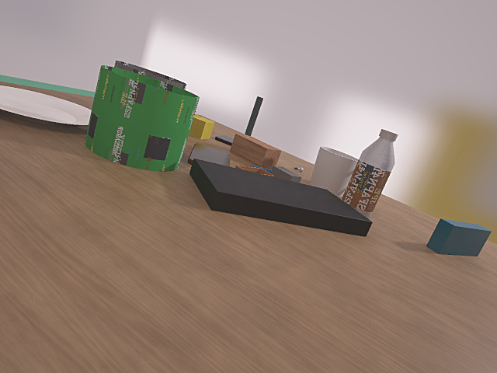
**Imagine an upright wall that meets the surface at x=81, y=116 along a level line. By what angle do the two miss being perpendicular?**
Approx. 20 deg.

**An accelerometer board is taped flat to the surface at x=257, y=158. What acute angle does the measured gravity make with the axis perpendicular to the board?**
Approx. 90 deg.

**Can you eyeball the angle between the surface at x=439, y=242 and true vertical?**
Approx. 0 deg.

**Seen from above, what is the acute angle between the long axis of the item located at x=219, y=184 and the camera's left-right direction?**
Approx. 21 deg.

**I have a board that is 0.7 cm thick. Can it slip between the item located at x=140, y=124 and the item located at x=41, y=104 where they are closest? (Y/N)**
Y.

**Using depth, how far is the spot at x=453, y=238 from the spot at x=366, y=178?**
Approx. 17.1 cm.

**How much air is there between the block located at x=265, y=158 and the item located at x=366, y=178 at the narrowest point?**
Approx. 17.6 cm.

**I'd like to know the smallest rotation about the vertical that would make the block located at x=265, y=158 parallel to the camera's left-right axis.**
Approx. 42 deg.

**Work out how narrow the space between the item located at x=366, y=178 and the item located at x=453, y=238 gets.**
Approx. 10.3 cm.

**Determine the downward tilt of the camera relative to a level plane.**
Approx. 15 deg.

